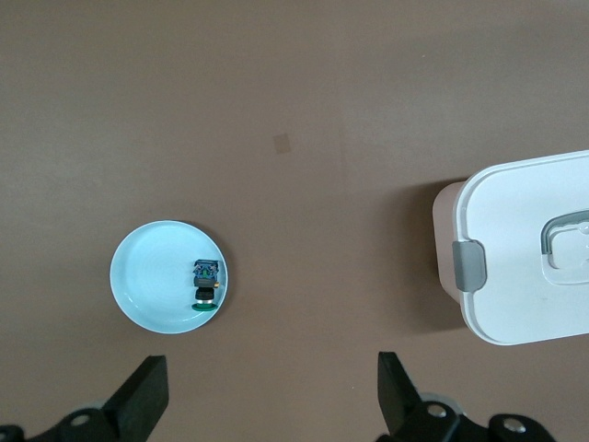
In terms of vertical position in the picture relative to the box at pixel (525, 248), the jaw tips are further down.
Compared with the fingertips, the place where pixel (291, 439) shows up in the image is lower.
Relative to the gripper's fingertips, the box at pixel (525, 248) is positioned 295mm right, 8mm up and 282mm forward.
